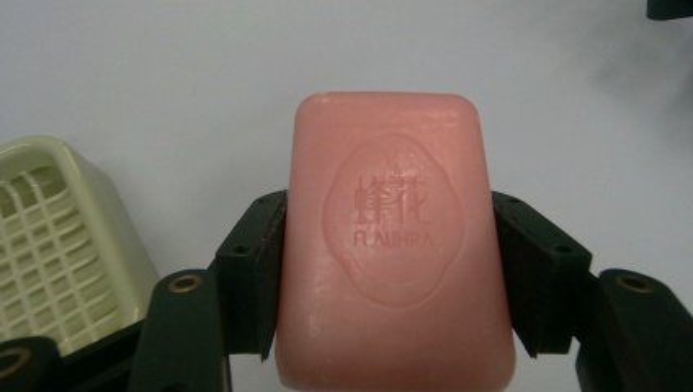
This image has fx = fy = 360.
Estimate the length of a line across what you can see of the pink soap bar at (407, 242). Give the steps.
Real size ~ 4.9 cm
Edge pixels: (285, 242), (496, 242)
Apparent size = 496 - 285 = 211 px
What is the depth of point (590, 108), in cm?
22.5
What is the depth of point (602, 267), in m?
0.18
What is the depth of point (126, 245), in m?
0.15
